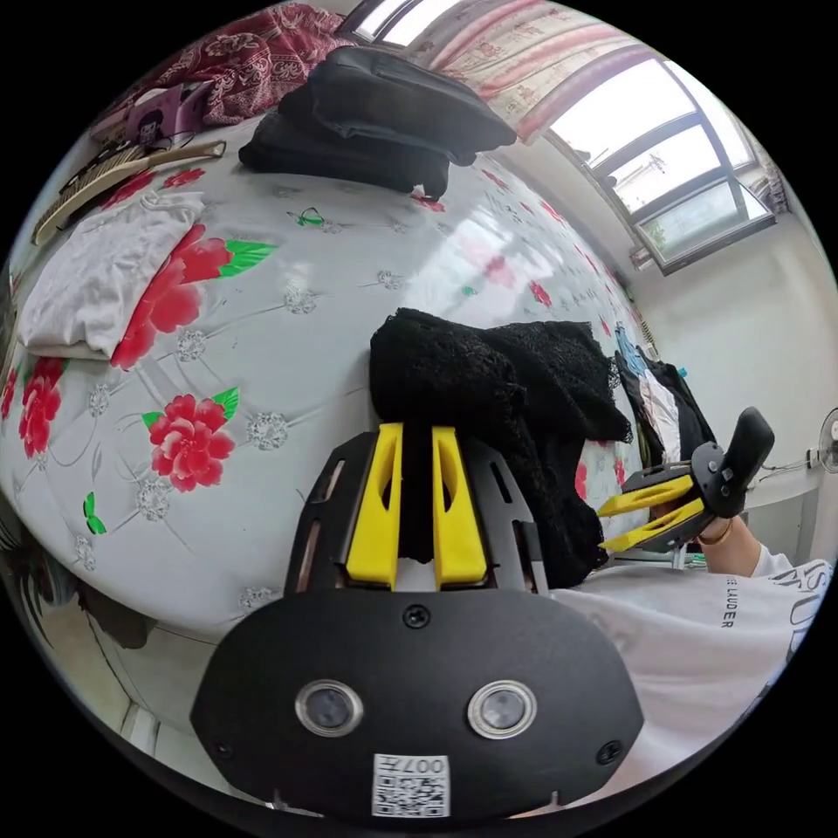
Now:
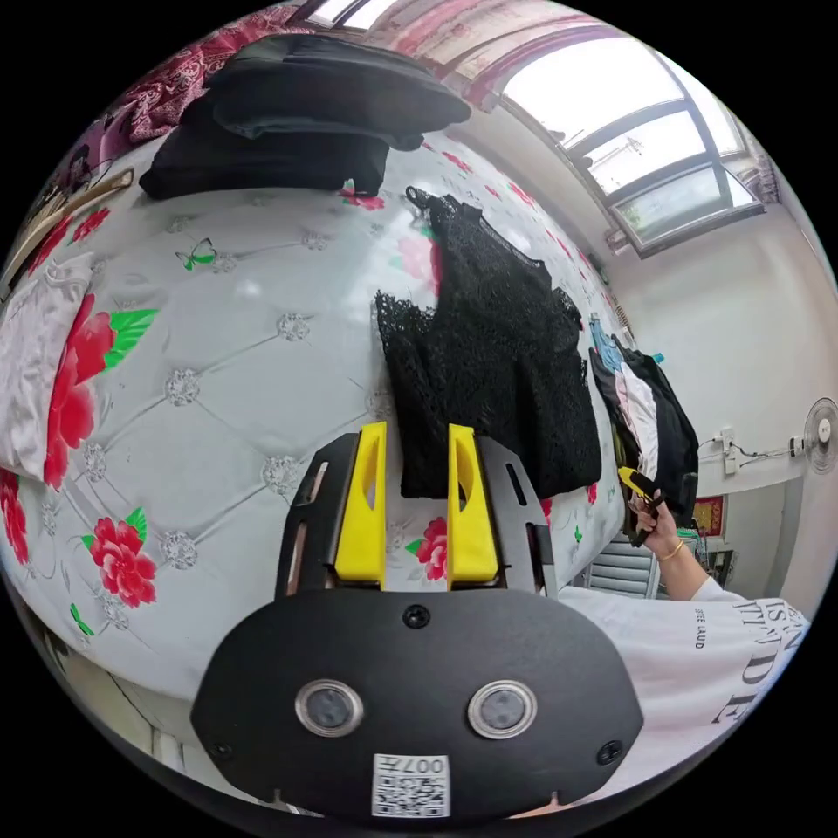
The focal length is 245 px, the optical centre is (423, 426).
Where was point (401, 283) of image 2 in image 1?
[464, 269]
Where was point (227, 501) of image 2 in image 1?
[329, 392]
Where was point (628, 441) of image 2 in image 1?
[652, 438]
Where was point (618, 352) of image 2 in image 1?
[642, 361]
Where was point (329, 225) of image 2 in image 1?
[407, 217]
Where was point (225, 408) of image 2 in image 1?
[337, 324]
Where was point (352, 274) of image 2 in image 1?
[429, 255]
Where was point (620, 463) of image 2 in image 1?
[645, 458]
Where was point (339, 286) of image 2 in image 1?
[421, 262]
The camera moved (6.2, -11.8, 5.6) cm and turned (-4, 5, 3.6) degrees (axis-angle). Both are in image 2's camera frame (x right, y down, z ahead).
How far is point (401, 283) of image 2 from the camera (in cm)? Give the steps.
Same point in image 1: (464, 269)
Lens distortion: too large to triangulate
Depth by eye ≈ 35.5 cm
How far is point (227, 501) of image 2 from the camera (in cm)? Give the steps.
Same point in image 1: (329, 392)
Lens distortion: too large to triangulate
Depth by eye ≈ 18.4 cm
